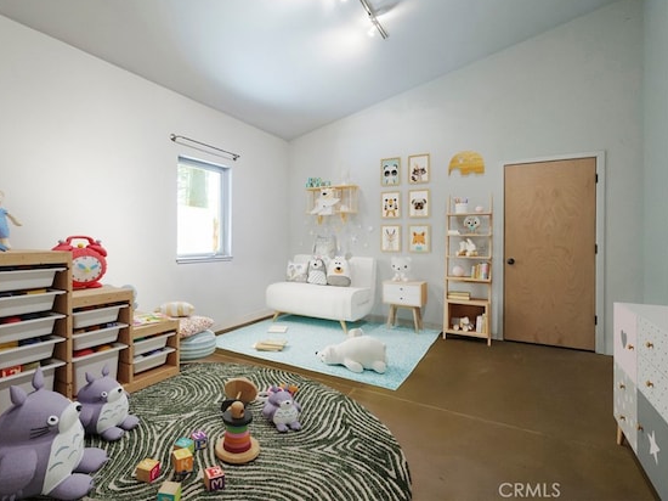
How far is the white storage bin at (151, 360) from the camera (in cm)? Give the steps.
Endpoints: (132, 364), (175, 350)
Real span ≈ 32.2 cm
Apparent span = √((175 - 132)² + (364 - 350)²) = 45 px
Focal length ≈ 360 px
Distance = focal length · real span / apparent span = 360 · 32.2 / 45 = 257.6 cm
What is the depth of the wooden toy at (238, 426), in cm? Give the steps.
Endpoints: (237, 377), (237, 465)
Real span ≈ 39.2 cm
Apparent span = 465 - 377 = 88 px
Distance = focal length · real span / apparent span = 360 · 39.2 / 88 = 160.4 cm
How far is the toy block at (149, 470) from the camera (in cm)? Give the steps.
Endpoints: (134, 470), (160, 470)
Real span ≈ 10.5 cm
Apparent span = 160 - 134 = 26 px
Distance = focal length · real span / apparent span = 360 · 10.5 / 26 = 145.4 cm
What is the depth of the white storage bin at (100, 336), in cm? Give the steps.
Endpoints: (73, 341), (127, 326)
Real span ≈ 34.3 cm
Apparent span = √((127 - 73)² + (341 - 326)²) = 56 px
Distance = focal length · real span / apparent span = 360 · 34.3 / 56 = 220.5 cm
